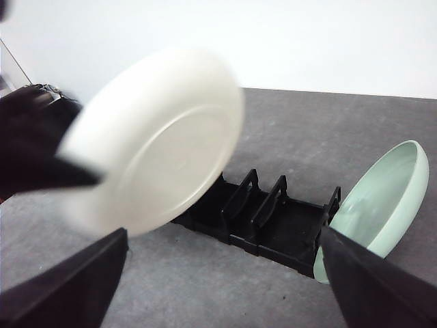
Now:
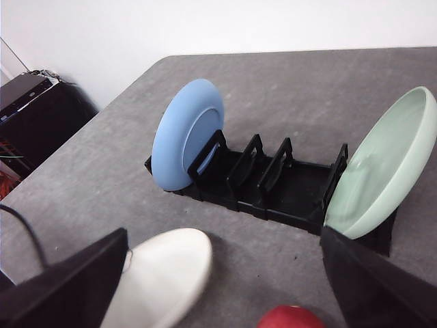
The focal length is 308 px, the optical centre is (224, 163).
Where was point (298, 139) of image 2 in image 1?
[292, 177]
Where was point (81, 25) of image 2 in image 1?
[90, 46]
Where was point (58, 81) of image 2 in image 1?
[60, 97]
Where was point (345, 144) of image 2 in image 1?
[339, 187]
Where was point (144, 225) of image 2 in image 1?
[133, 251]
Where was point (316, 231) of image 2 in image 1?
[306, 272]
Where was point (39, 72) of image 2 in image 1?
[42, 86]
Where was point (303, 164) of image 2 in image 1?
[297, 202]
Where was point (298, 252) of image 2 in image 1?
[286, 292]
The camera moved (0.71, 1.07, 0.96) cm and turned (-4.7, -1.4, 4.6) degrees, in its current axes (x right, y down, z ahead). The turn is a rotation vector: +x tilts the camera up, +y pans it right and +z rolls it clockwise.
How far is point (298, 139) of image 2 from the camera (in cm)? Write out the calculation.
Same point in image 1: (292, 177)
Lens distortion: small
Without the rotation = (292, 177) rotated by (4.7, 1.4, -4.6) degrees = (300, 146)
Shift in y = 146 − 139 = 7 px, too small to triangulate
Estimated depth ≈ 57.4 cm
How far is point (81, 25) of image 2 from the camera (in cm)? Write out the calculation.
Same point in image 1: (90, 46)
Lens distortion: small
Without the rotation = (90, 46) rotated by (4.7, 1.4, -4.6) degrees = (84, 29)
Shift in y = 29 − 25 = 4 px, too small to triangulate
Estimated depth ≈ 124.0 cm
